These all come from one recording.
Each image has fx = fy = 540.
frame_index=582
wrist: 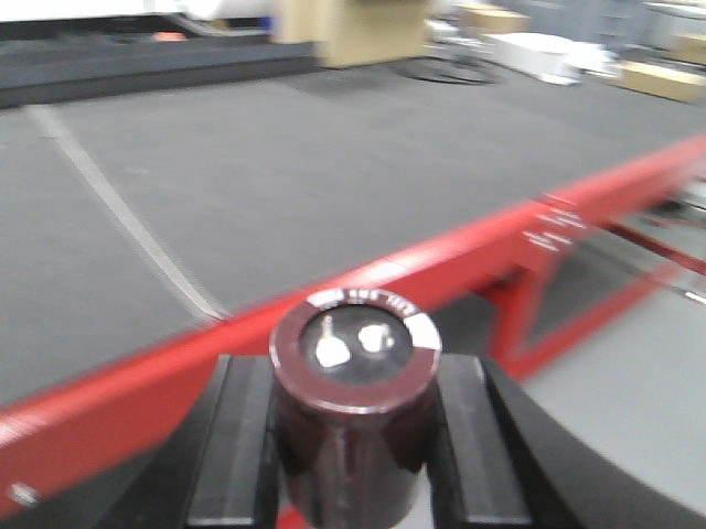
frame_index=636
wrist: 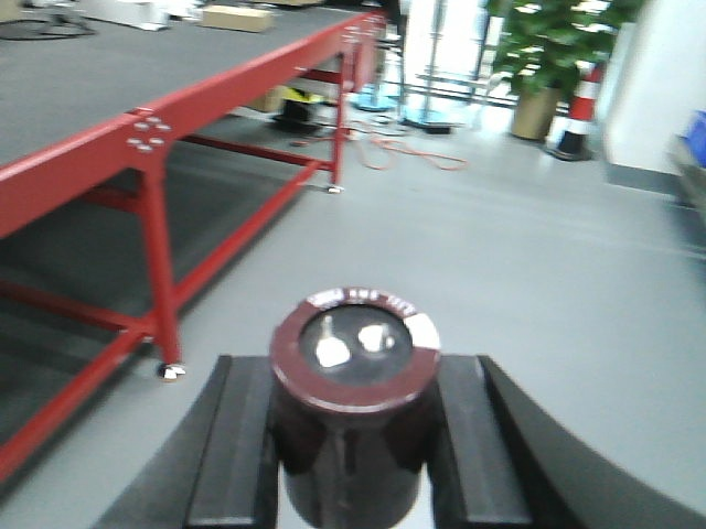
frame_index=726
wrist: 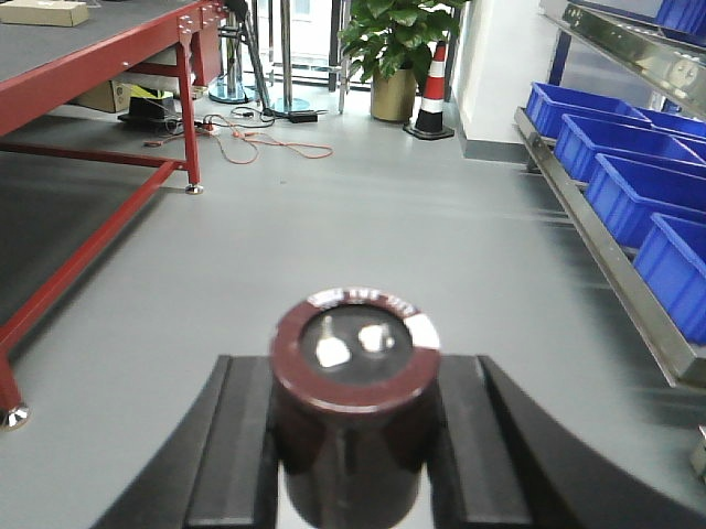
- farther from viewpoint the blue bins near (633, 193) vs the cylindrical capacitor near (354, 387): the blue bins
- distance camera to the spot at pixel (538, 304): 192 centimeters
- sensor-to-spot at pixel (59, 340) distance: 165 centimeters
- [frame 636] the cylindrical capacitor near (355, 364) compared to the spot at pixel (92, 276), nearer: the cylindrical capacitor near (355, 364)
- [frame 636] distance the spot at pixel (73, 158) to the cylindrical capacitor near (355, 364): 93 centimeters
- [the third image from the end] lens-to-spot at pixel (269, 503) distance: 8 centimeters
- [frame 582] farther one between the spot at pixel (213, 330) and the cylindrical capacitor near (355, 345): the spot at pixel (213, 330)
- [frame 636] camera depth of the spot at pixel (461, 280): 211 centimeters
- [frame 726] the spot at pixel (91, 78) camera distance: 158 centimeters
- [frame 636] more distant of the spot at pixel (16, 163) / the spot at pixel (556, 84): the spot at pixel (556, 84)
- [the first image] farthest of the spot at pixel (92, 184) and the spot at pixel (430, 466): the spot at pixel (92, 184)
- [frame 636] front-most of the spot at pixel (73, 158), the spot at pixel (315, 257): the spot at pixel (73, 158)
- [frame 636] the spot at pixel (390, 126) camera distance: 367 centimeters
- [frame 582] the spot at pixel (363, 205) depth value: 84 centimeters
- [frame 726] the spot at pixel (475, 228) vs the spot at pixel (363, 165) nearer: the spot at pixel (475, 228)
